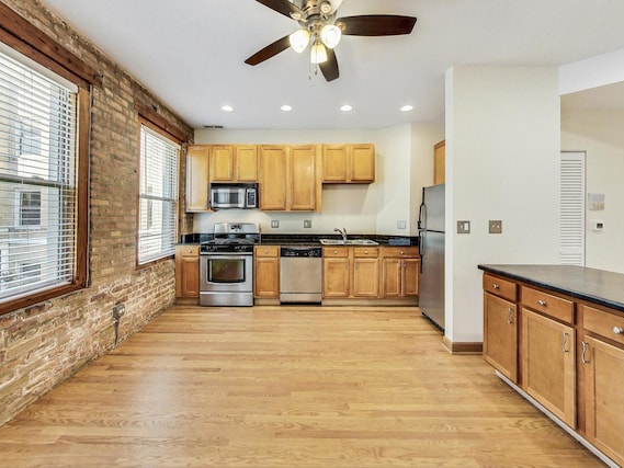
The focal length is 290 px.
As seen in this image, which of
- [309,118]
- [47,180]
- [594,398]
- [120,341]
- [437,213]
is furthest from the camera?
[309,118]

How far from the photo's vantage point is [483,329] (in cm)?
259

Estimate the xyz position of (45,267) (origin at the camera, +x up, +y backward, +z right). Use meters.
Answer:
(-0.25, -2.02, -1.93)

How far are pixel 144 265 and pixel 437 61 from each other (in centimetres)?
362

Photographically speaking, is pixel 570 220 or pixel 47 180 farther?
pixel 570 220

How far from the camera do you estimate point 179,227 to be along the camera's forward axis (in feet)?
14.1

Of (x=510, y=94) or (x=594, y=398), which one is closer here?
(x=594, y=398)

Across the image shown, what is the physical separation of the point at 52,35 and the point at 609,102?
194 inches

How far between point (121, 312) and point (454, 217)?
331 cm

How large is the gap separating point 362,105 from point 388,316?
2.71 m

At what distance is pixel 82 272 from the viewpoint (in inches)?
89.4

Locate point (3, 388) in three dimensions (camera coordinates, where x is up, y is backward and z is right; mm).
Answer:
(-928, -1661, -1852)

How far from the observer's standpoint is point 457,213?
2.78m

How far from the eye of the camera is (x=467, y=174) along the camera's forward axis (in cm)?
277

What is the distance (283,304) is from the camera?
4246mm

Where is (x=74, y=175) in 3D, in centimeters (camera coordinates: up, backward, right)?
(46, -222, -189)

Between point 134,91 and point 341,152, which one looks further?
point 341,152

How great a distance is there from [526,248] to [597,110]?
190cm

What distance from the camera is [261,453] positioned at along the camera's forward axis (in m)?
1.55

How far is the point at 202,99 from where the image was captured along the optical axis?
11.4 ft

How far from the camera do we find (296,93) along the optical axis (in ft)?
10.9

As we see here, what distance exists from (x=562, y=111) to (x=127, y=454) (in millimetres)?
4818

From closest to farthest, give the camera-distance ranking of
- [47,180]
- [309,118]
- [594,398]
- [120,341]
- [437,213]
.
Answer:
[594,398]
[47,180]
[120,341]
[437,213]
[309,118]
